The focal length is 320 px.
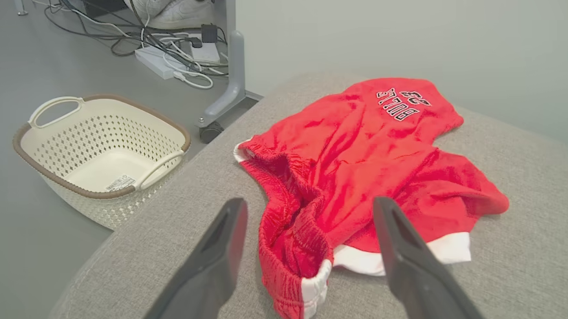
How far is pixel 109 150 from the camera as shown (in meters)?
0.837

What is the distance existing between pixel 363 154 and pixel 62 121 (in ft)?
2.328

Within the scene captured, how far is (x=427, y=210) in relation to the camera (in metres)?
0.217

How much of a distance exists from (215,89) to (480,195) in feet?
3.374

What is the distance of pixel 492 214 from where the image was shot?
25.8 cm

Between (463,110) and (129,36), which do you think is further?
(129,36)

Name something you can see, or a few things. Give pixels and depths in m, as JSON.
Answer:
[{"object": "garment", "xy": [357, 157], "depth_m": 0.290}]

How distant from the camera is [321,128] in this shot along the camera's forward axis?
33.6 centimetres

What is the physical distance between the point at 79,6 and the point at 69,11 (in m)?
0.068

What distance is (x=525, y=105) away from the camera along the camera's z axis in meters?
0.606

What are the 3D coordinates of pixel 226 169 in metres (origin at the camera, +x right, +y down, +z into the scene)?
(-0.054, 0.010, 0.309)

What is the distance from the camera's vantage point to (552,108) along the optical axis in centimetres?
58.6

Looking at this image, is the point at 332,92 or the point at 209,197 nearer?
the point at 209,197

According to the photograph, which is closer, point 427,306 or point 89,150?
point 427,306

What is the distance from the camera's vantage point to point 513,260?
22.4cm

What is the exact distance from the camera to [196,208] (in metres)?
0.273

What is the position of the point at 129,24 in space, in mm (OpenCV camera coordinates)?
(-648, -565, 1430)

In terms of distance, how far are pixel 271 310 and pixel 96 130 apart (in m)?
0.756
